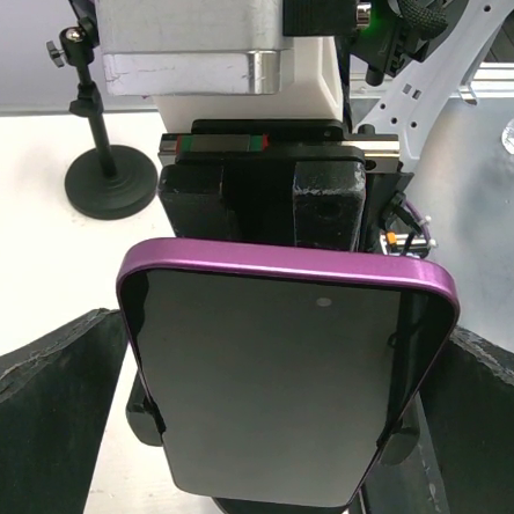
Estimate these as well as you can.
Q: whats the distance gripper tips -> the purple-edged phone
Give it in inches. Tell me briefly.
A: Distance from the claw tips to the purple-edged phone is estimated at 1.6 in.
